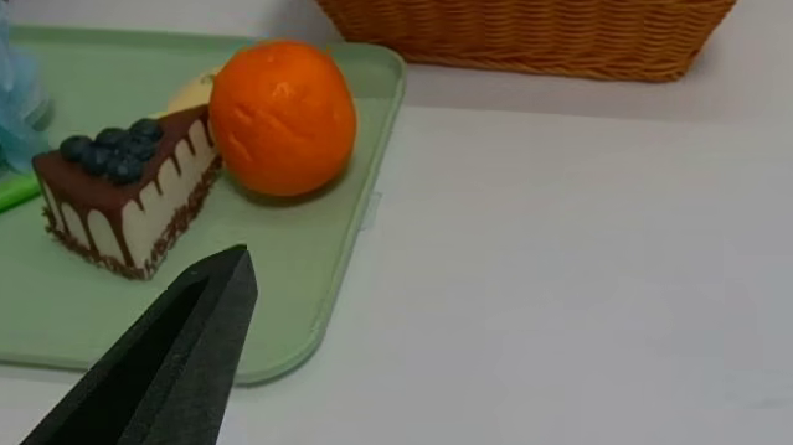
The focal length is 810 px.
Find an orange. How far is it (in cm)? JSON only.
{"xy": [283, 118], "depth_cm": 38.1}
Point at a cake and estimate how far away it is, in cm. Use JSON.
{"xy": [129, 177], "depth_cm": 36.9}
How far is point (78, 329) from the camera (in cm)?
36.9
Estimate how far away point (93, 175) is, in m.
0.374
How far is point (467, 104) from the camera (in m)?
0.494
